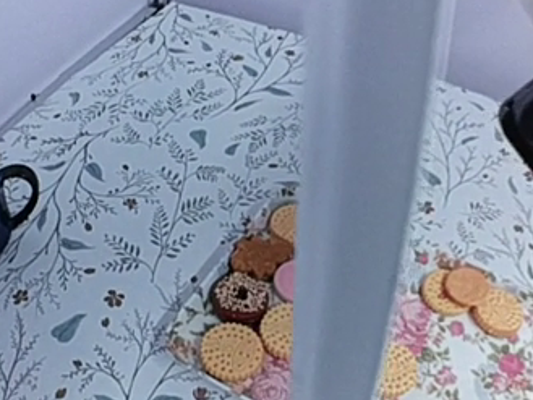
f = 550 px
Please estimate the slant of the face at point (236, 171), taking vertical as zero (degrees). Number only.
90
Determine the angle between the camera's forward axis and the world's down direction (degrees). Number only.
45
